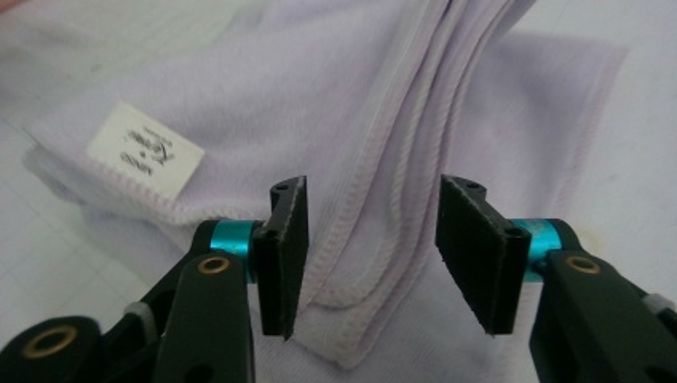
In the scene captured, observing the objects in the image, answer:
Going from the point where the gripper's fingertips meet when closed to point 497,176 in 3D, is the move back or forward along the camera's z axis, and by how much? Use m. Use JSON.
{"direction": "forward", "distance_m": 0.039}

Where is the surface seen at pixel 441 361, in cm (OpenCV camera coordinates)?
(3.4, 5.7, 11.5)

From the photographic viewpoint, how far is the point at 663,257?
0.124 metres

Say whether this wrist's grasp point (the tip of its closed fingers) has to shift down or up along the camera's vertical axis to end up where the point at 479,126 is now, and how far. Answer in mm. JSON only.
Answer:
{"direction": "up", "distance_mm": 37}

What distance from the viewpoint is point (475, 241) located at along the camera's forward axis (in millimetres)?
79

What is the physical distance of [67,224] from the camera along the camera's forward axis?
169 mm

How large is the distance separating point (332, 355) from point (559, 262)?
0.077 metres

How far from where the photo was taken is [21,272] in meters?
0.157

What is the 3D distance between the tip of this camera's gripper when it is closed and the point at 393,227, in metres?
0.018

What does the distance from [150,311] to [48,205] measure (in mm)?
163

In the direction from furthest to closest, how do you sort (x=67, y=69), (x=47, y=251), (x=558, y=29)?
(x=67, y=69) > (x=558, y=29) > (x=47, y=251)

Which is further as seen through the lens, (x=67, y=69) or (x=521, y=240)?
(x=67, y=69)

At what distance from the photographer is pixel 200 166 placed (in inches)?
6.04

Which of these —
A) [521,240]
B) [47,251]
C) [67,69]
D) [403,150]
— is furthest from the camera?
[67,69]

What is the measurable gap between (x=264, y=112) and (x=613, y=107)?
0.553 ft

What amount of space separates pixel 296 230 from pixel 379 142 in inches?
2.16

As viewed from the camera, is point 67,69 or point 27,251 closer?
point 27,251

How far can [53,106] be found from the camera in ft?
0.742

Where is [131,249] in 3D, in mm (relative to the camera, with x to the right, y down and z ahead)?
(-93, 27, 156)

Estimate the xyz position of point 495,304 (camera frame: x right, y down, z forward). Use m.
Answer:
(0.032, 0.023, 0.070)

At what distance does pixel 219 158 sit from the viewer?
16.0 centimetres

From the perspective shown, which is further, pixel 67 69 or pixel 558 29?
pixel 67 69

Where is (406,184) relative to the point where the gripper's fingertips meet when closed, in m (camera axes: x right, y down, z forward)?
(0.017, -0.009, 0.020)

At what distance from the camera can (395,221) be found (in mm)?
125

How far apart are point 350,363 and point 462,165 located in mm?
93

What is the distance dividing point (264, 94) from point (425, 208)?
99mm

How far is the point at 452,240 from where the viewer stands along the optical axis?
90 millimetres
